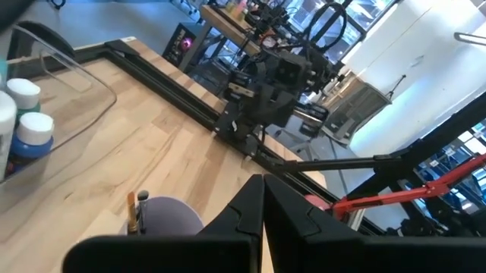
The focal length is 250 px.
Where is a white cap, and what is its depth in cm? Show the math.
Position in the image: (36, 124)
Edges: (31, 144), (39, 113)
Span in pixels = √((39 − 31)² + (144 − 113)²) = 32 px
Actual span ≈ 3.2 cm
Depth = focal length × actual span / span in pixels = 250 × 3.2 / 32 = 25.0 cm
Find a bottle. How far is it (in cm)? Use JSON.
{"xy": [33, 139], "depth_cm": 24.0}
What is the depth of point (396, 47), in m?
4.01
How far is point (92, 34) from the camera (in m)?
2.15
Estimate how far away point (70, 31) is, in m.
2.01
